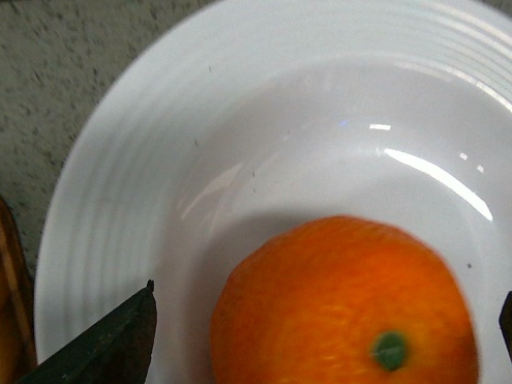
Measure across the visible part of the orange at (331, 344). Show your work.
Real size ~ 6.4 cm
Opposite edges: (211, 344), (475, 344)
Size in pixels = 475 - 211 = 264 px
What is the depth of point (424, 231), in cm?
16.9
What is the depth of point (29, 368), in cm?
12.8
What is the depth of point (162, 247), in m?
0.125
